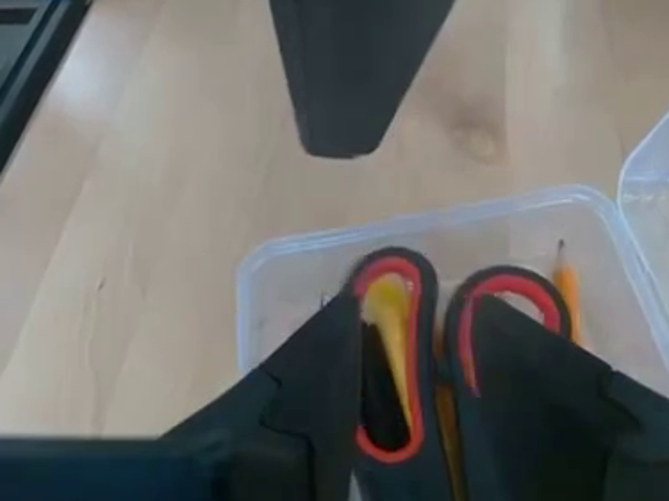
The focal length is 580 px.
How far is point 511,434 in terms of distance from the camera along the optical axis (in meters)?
0.086

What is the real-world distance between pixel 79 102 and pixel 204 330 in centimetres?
15.1

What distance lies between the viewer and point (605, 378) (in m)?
0.070

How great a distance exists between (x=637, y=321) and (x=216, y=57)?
0.750ft

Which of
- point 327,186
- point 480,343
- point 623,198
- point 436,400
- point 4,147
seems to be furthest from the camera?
point 4,147

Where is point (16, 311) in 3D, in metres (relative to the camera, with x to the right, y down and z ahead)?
(-0.127, 0.024, 0.239)

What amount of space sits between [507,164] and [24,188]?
8.55 inches

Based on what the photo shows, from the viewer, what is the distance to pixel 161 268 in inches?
9.36

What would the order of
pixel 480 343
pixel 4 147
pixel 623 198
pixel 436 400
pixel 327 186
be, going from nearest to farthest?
pixel 480 343, pixel 436 400, pixel 623 198, pixel 327 186, pixel 4 147

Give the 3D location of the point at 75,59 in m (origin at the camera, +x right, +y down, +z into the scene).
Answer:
(-0.138, -0.102, 0.314)

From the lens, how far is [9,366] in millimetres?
227

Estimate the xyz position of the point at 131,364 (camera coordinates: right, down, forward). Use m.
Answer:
(-0.075, 0.042, 0.219)

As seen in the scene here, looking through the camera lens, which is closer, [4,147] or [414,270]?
[414,270]

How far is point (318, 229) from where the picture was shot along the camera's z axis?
234 mm

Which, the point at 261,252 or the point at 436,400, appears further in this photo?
the point at 261,252

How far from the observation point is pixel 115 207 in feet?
0.846

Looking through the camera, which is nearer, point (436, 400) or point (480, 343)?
point (480, 343)

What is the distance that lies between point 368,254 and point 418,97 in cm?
9.5

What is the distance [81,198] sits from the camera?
0.264 meters

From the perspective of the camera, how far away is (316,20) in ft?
0.324

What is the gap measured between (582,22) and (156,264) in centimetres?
22.4

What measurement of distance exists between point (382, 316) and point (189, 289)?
8.2cm

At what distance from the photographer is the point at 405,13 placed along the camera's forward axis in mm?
100
